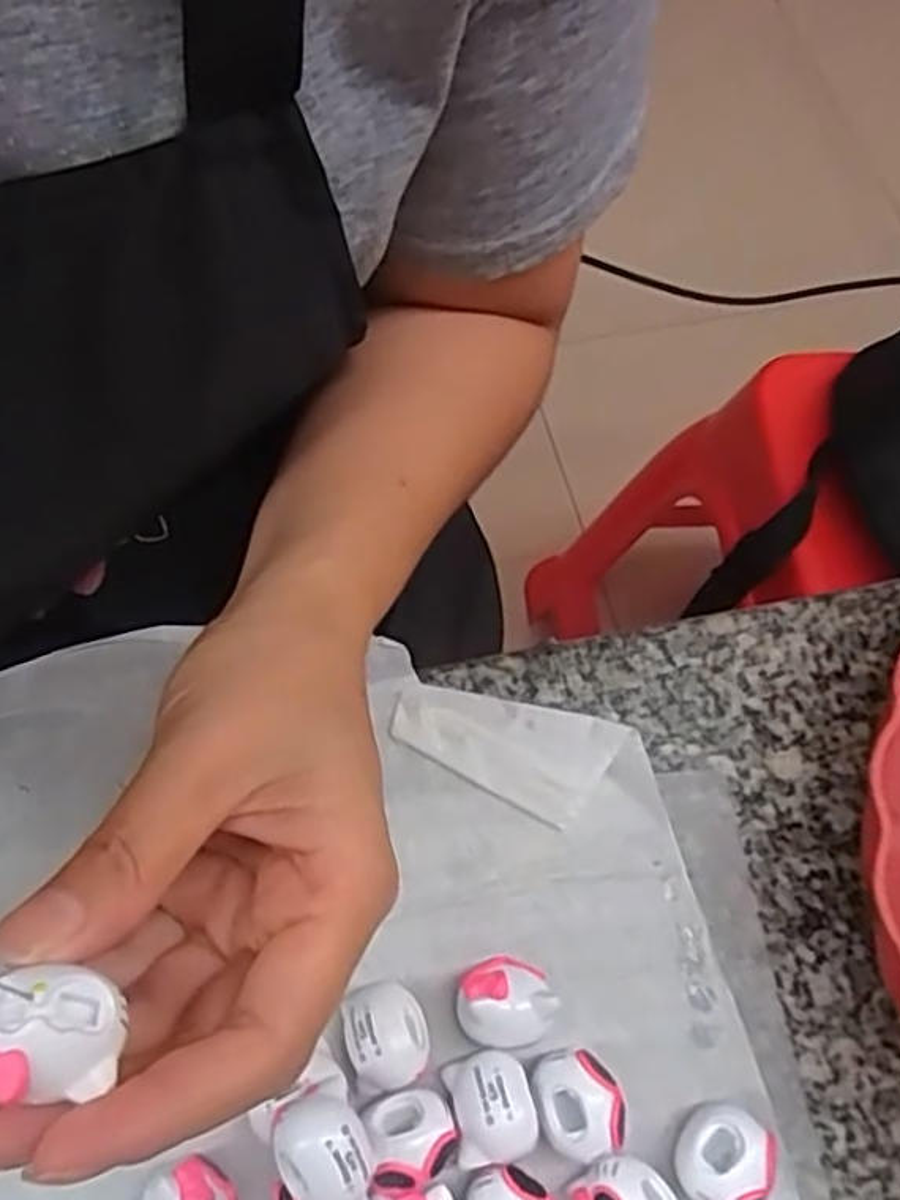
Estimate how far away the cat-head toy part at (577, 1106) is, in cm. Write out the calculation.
Endpoints: (582, 1047), (582, 1164)
True size ≈ 3.0 cm
Size in the image = 1164 − 1047 = 117 px
Focal length ≈ 940 px
Depth = focal length × true size ÷ size in the image = 940 × 3.0 ÷ 117 = 24.1 cm
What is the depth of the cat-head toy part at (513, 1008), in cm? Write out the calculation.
Endpoints: (455, 1002), (559, 1002)
True size ≈ 2.8 cm
Size in the image = 559 − 455 = 104 px
Depth = focal length × true size ÷ size in the image = 940 × 2.8 ÷ 104 = 25.3 cm
